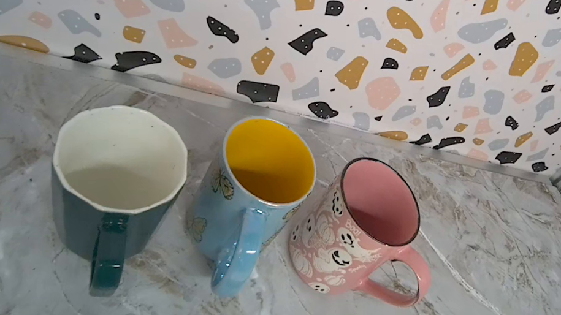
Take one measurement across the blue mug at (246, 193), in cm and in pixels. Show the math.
True size ≈ 13.0 cm
Opposite edges: (203, 254), (291, 130)
Apparent size = sqrt((291 - 203)^2 + (254 - 130)^2) = 152 px
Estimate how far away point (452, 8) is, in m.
0.510
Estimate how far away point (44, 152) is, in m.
0.372
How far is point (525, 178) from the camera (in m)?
0.805
